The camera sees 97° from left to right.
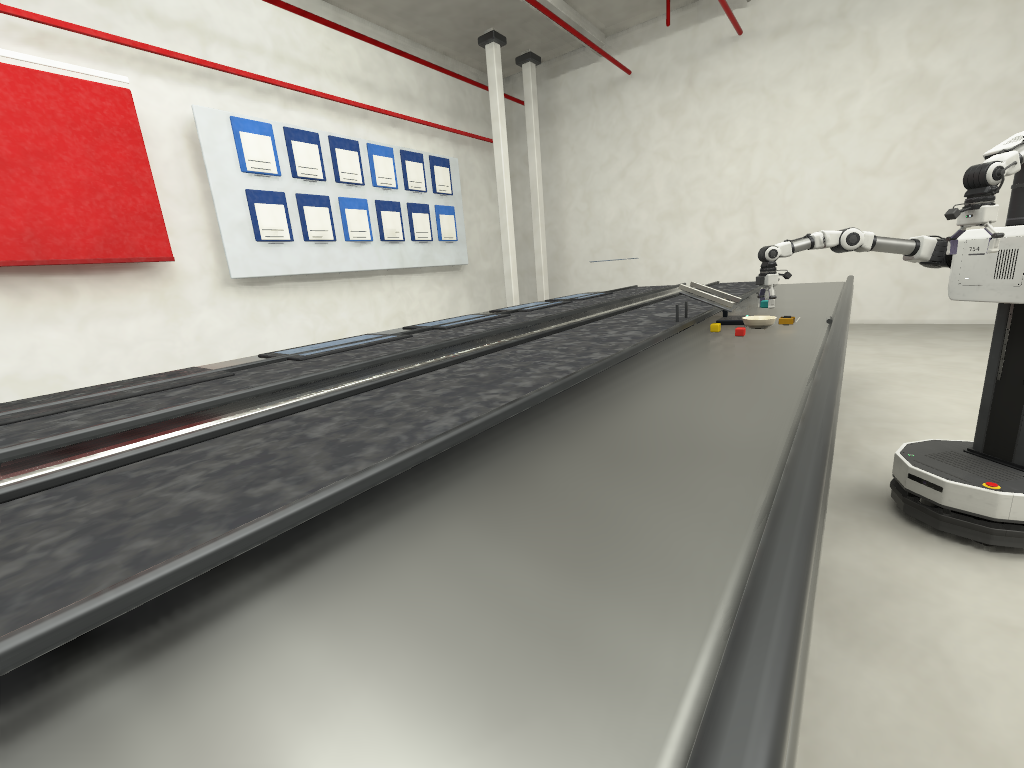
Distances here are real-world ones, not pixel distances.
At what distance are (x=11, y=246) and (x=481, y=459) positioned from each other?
5417 mm

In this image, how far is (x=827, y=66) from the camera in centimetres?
621.9

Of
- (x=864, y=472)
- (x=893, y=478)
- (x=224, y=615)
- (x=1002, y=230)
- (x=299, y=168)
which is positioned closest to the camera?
(x=224, y=615)

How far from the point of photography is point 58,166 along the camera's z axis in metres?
4.090

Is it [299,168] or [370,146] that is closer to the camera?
[299,168]

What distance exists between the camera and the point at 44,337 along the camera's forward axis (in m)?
4.298

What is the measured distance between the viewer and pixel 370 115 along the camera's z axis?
6.891m

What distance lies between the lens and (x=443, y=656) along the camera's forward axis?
423mm

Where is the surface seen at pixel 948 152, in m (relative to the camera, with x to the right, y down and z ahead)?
(5.564, -2.951, 5.743)

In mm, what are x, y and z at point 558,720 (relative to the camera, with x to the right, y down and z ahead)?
(37, 265, 355)

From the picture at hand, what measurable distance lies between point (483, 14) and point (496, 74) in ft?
2.637

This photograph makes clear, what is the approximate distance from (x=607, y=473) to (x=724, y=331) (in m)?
1.536

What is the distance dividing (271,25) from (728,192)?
6.871 meters

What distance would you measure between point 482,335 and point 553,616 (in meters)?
1.762

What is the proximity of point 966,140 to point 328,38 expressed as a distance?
332.25 inches

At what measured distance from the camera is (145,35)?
15.433 feet

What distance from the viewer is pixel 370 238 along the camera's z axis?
6.717 metres

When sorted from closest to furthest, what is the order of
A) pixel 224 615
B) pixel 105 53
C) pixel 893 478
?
1. pixel 224 615
2. pixel 893 478
3. pixel 105 53

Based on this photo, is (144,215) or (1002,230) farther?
(144,215)

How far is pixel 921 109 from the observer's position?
5791 millimetres

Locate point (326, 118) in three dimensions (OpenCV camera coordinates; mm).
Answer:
(-2610, -3735, 6339)

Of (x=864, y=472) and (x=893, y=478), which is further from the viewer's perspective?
(x=864, y=472)

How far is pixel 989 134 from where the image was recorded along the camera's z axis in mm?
5505
